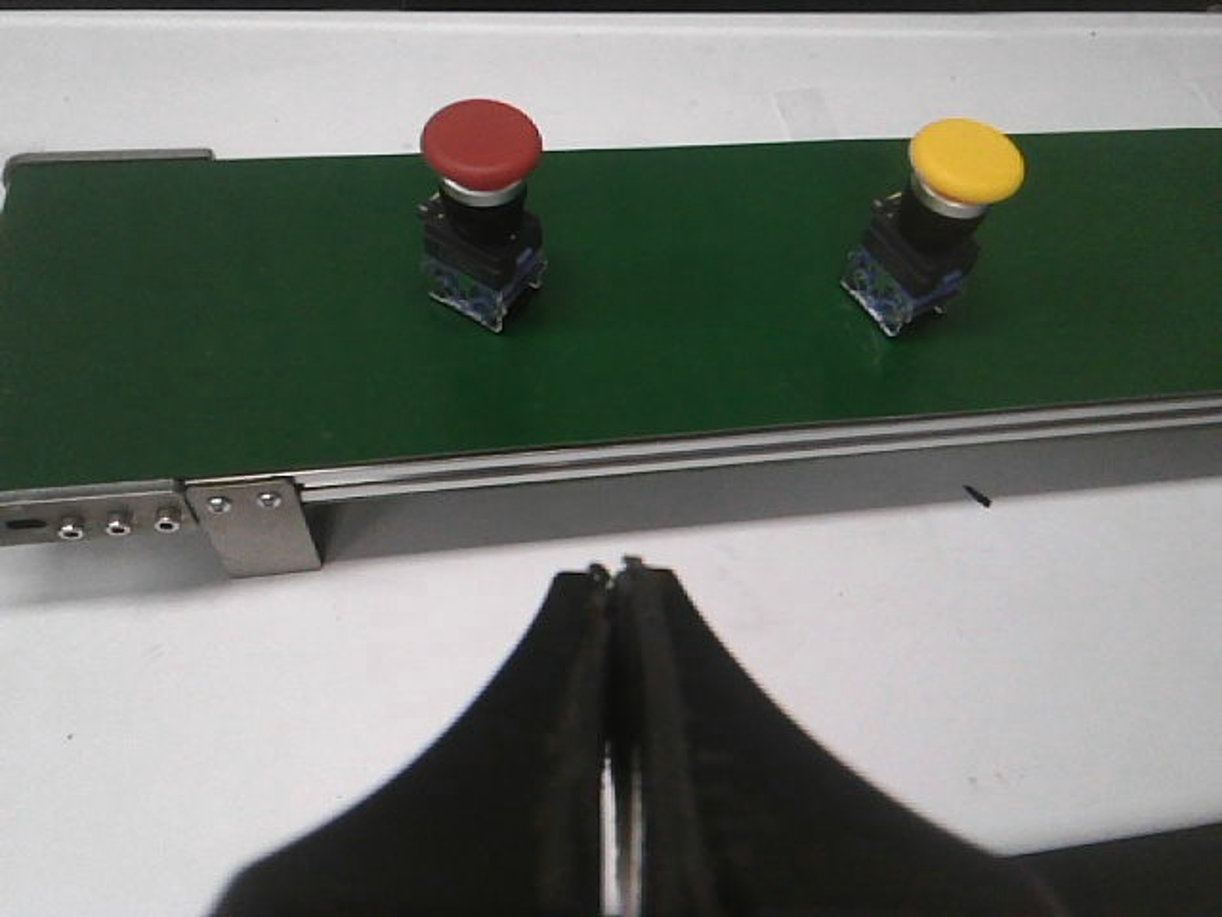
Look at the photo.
Suppose someone mistakenly exchanged the positions of the yellow mushroom-head push button near (919, 253) and the red button near (482, 144). Would the red button near (482, 144) end up on the left or right of the yellow mushroom-head push button near (919, 253) from this camera's view?
Answer: right
Suppose the picture is mirrored left-to-right. Is the yellow mushroom-head push button near (919, 253) then to the right or left of the red button near (482, 144)?
Answer: left
